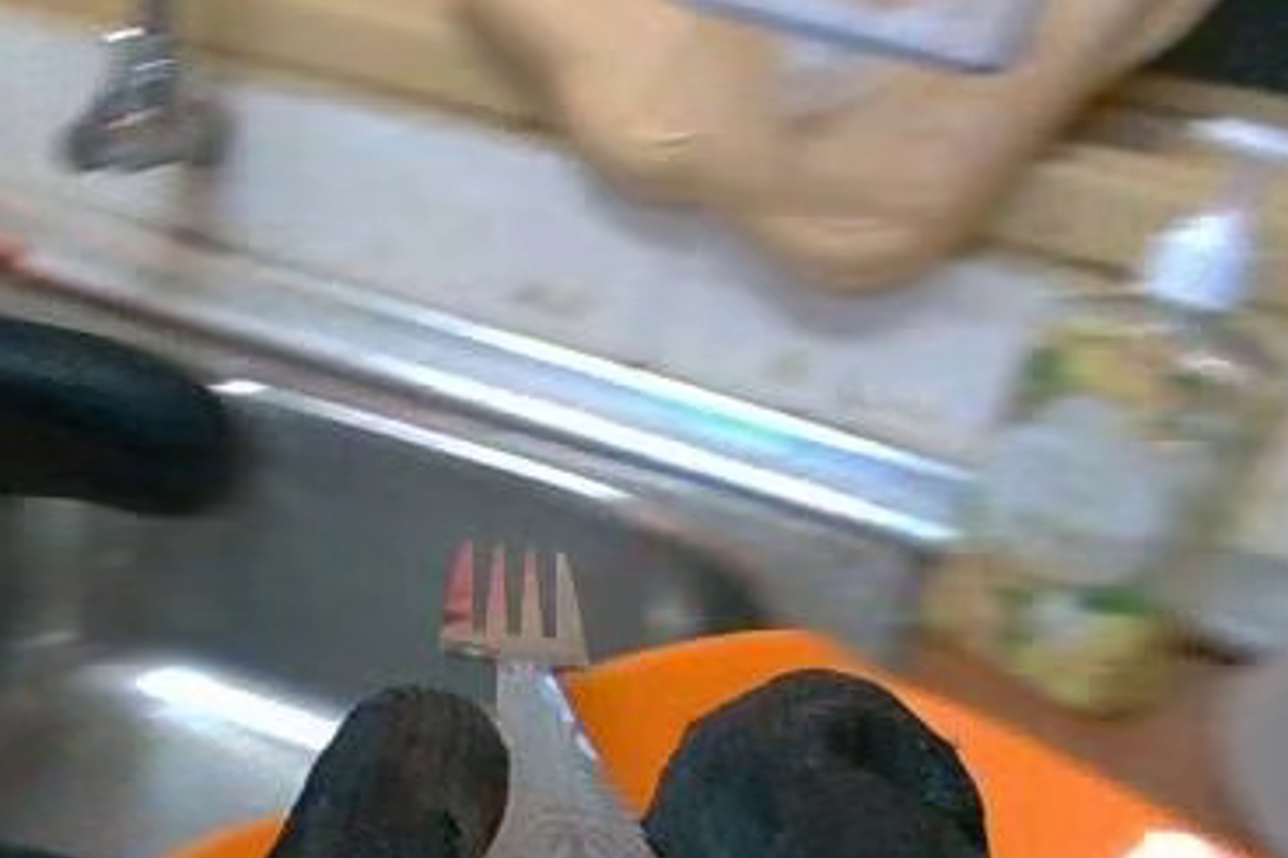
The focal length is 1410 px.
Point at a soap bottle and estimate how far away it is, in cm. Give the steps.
Position in the image: (1146, 407)
Edge pixels: (1026, 679), (1267, 127)
Apparent size = √((1267 − 1026)² + (679 − 127)²) = 602 px
Real size ≈ 17.7 cm
Distance = focal length × real size ÷ apparent size = 1410 × 17.7 ÷ 602 = 41.5 cm
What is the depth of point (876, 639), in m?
0.469
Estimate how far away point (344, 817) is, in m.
0.082
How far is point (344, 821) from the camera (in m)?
0.081
